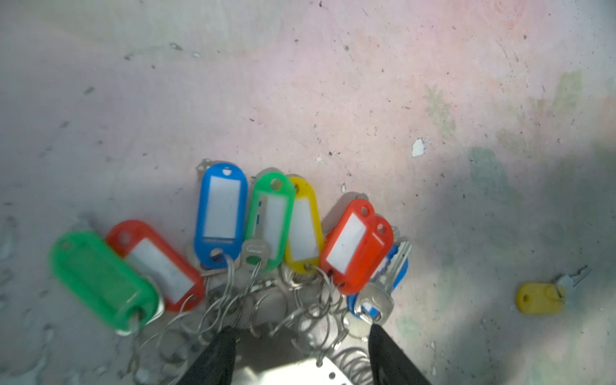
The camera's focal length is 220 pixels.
- Which way should the gripper move sideways to line up with the yellow tag @ (537, 298), left or right?
Options: right | left
- right
- When the green oblong plastic tag @ (118, 294) is moved over to the yellow tag @ (537, 298), does it end up farther from the camera or closer to it?
Options: farther | closer
- farther
- For the gripper to distance itself from the green oblong plastic tag @ (118, 294), does it need to move left or right?
Options: left | right
- right
- Hey, if I want the gripper to keep clear of the green oblong plastic tag @ (118, 294), should it head down or up in the picture?
Options: up | down
- down
